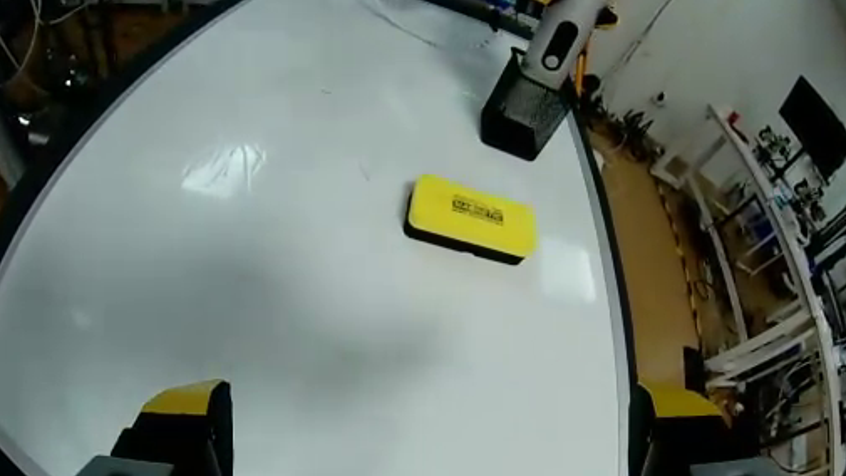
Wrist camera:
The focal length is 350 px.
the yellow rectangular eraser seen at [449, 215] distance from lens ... 281 millimetres
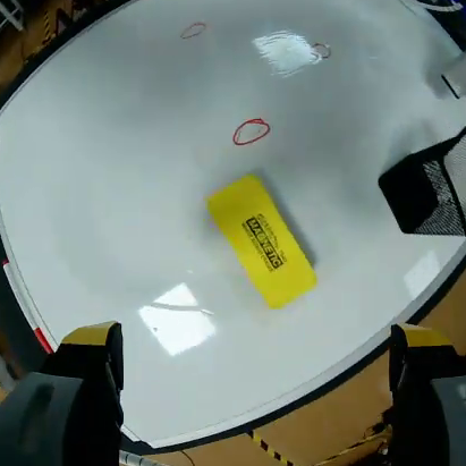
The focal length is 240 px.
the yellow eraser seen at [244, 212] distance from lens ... 190 millimetres
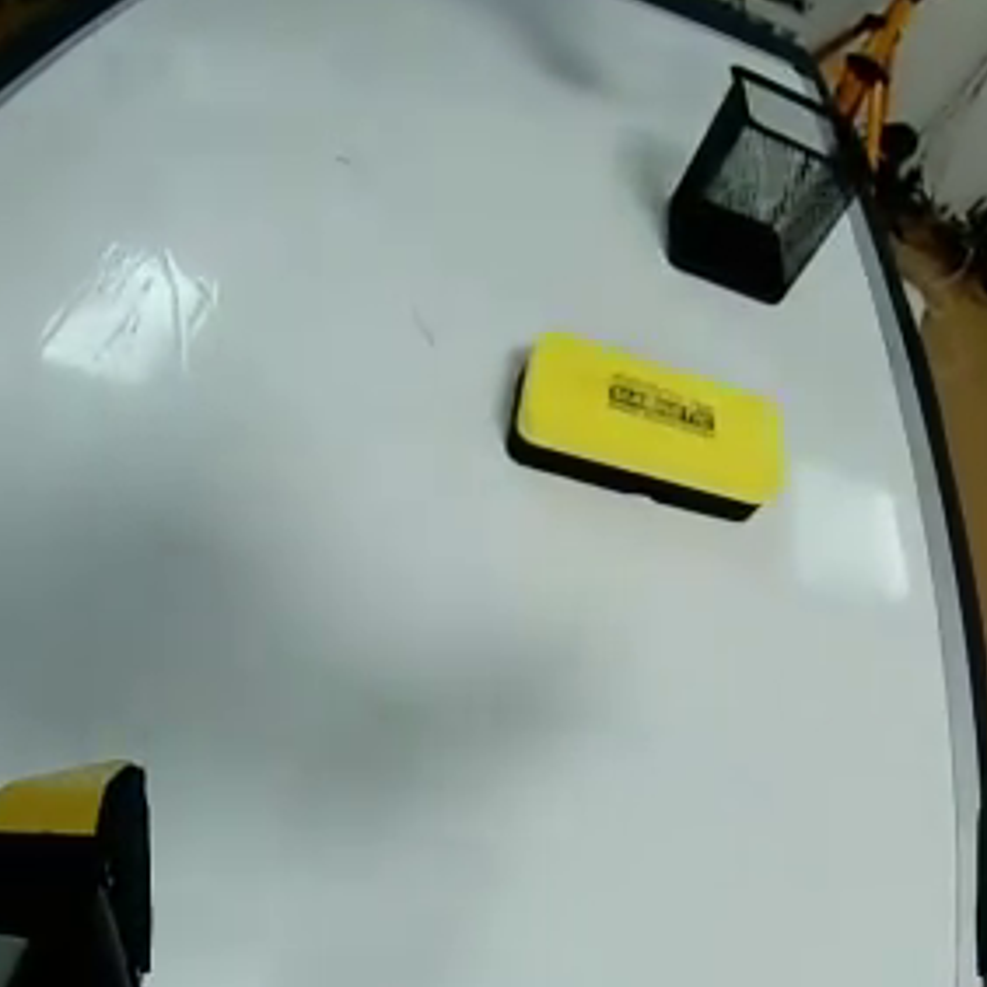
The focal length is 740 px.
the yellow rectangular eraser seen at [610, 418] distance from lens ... 282 millimetres
